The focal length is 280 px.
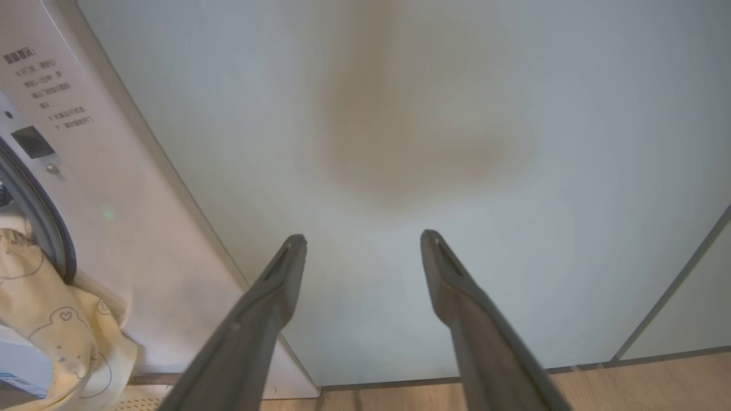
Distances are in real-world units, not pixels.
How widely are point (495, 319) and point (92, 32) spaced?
9.01 inches

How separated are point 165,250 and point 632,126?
359 mm

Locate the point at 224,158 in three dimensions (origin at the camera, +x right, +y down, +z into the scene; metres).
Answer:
(-0.094, -0.046, 0.184)

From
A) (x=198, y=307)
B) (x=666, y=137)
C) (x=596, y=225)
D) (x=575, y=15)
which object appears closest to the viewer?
(x=575, y=15)

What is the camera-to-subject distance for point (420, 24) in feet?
0.455

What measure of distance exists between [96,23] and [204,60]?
0.056 m

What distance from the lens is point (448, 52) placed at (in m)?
0.147

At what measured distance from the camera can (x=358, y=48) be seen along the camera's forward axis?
0.477 feet

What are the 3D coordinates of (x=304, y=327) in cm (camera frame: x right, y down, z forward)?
(-7.0, 11.2, 31.5)

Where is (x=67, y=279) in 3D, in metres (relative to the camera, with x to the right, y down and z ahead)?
(-0.331, 0.058, 0.295)

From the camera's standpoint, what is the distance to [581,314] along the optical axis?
0.304m

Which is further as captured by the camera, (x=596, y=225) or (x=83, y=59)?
(x=596, y=225)

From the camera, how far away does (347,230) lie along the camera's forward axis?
224mm

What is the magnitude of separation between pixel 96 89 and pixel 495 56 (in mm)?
227

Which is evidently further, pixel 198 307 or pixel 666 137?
pixel 198 307

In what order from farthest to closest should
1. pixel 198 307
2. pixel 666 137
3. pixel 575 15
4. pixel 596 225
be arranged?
1. pixel 198 307
2. pixel 596 225
3. pixel 666 137
4. pixel 575 15

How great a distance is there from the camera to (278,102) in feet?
0.532

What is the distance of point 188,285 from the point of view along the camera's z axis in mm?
269

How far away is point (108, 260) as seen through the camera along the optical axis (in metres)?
0.271

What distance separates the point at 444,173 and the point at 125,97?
202 mm

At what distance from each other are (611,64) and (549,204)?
9.5 cm

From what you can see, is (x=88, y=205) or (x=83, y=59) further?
(x=88, y=205)

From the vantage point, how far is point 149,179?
194 millimetres
